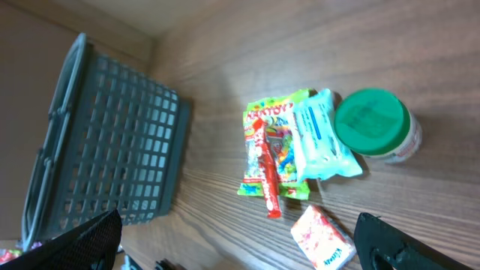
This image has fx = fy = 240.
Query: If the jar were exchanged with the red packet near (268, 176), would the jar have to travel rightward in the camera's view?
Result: no
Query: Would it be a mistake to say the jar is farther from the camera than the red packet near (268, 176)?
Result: yes
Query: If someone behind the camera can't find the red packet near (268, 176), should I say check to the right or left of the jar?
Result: left
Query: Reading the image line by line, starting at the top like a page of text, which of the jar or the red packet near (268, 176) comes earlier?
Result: the jar
